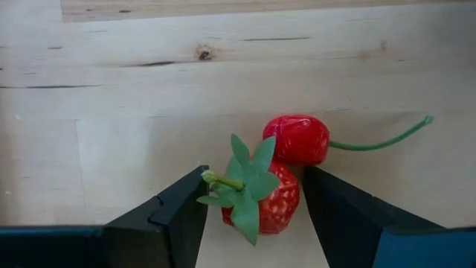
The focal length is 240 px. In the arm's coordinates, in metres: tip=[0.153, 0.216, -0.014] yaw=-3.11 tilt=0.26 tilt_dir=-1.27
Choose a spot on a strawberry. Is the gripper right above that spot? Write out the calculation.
Strawberry: at (262, 202)
Spot straight below the gripper: (262, 178)
Gap right in the image ≈ 0.000 m
Gap up in the image ≈ -0.003 m
Image right, in the arm's axes = (cos(yaw), sin(yaw)) = (cos(-3.11), sin(-3.11)) = (-1.000, -0.032)
Image up, in the arm's axes = (-sin(yaw), cos(yaw)) = (0.032, -1.000)
Move = gap right × image right + gap up × image up = 0.000 × (-1.000, -0.032) + (-0.003) × (0.032, -1.000) = (0.000, 0.003) m
New position = tip + move = (0.153, 0.216) + (0.000, 0.003) = (0.153, 0.219) m
Length of the move = √(0.000² + 0.003²) = 0.003 m
Lined up (within 0.02 m)? 0.003 < 0.02, so yes
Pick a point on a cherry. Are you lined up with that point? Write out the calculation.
Cherry: at (298, 139)
Spot straight below the gripper: (262, 178)
Gap right in the image ≈ 0.014 m
Gap up in the image ≈ 0.021 m
Image right, in the arm's axes = (cos(yaw), sin(yaw)) = (cos(-3.11), sin(-3.11)) = (-1.000, -0.032)
Image up, in the arm's axes = (-sin(yaw), cos(yaw)) = (0.032, -1.000)
Move = gap right × image right + gap up × image up = 0.014 × (-1.000, -0.032) + 0.021 × (0.032, -1.000) = (-0.013, -0.021) m
New position = tip + move = (0.153, 0.216) + (-0.013, -0.021) = (0.140, 0.195) m
Length of the move = √((-0.013)² + (-0.021)²) = 0.025 m
Lined up (within 0.02 m)? 0.025 ≥ 0.02, so no
